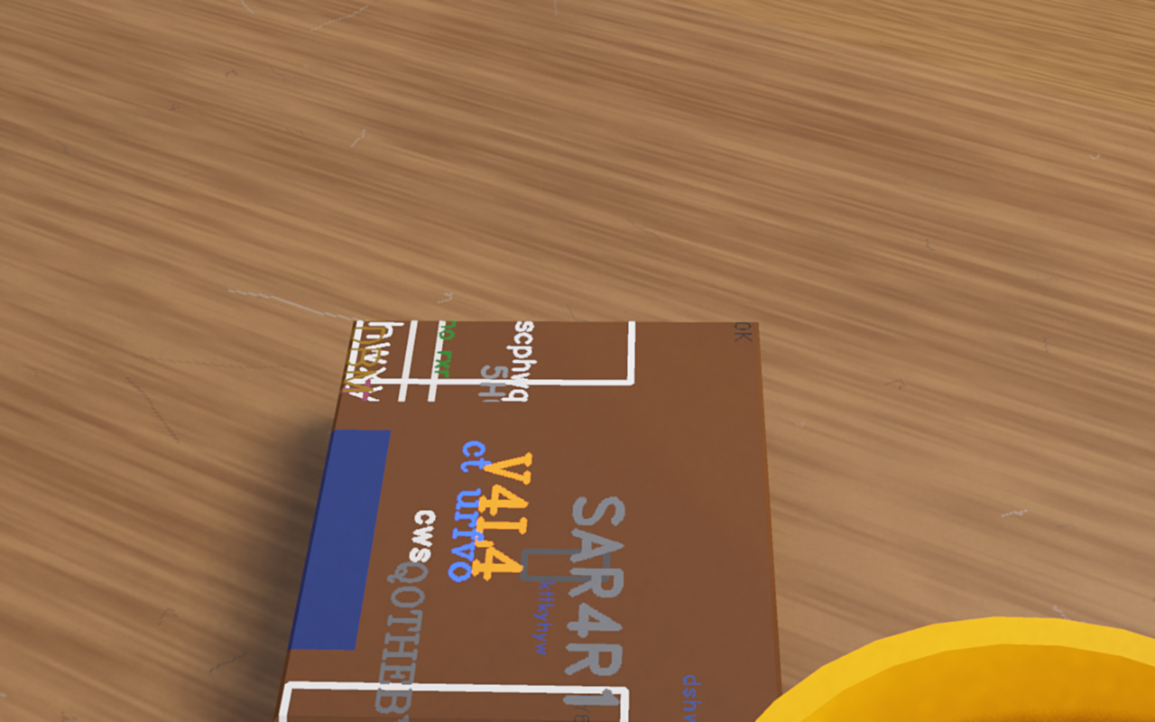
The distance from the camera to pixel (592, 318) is 30.4 centimeters.
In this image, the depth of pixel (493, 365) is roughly 26.1 centimeters.
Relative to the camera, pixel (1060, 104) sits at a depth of 34.8 centimeters.
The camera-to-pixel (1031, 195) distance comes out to 32.6 centimeters.
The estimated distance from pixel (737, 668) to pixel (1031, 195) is 15.6 centimeters.
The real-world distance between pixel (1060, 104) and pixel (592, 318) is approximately 12.9 centimeters.
